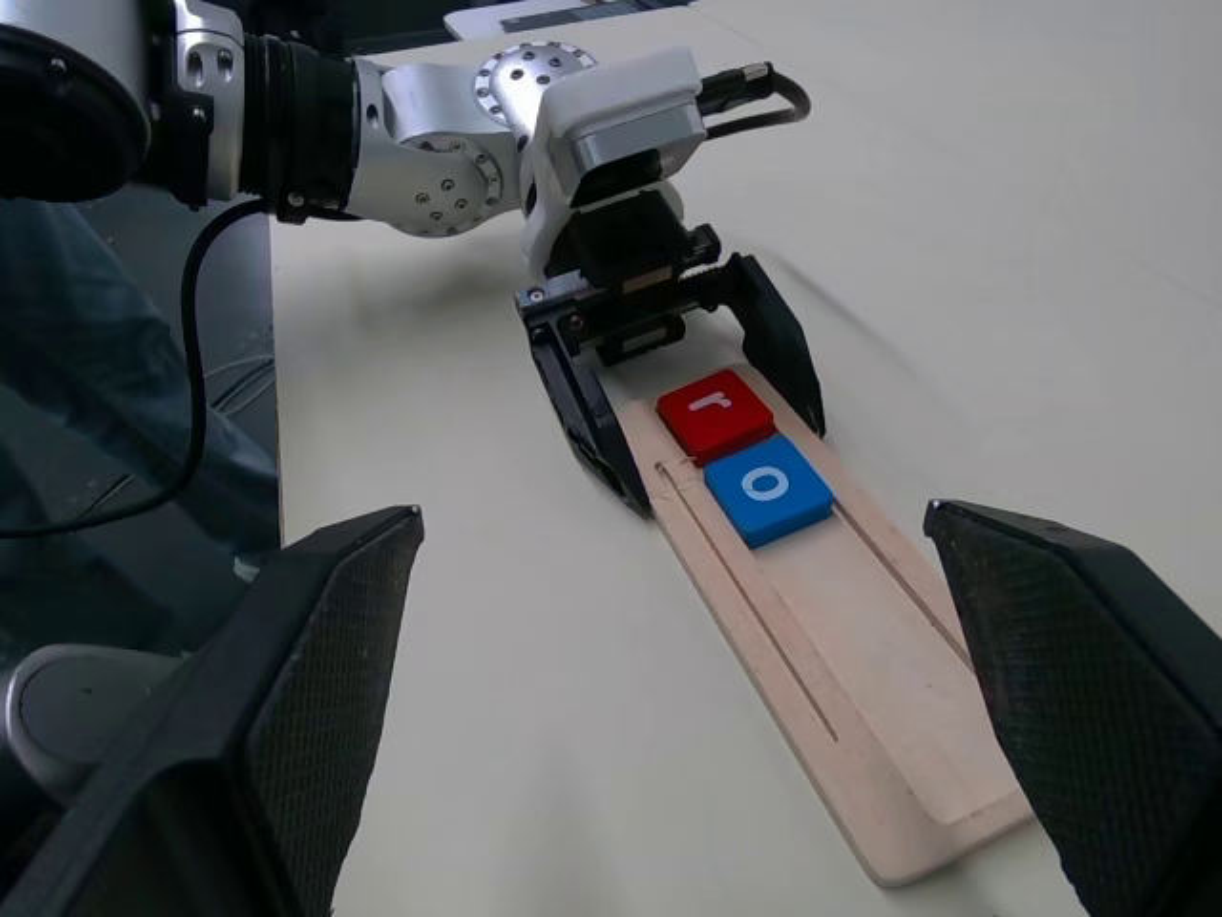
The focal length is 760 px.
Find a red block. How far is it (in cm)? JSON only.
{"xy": [715, 415], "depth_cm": 26.7}
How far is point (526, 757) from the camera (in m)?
0.198
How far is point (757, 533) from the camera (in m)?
0.231
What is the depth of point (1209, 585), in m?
0.216
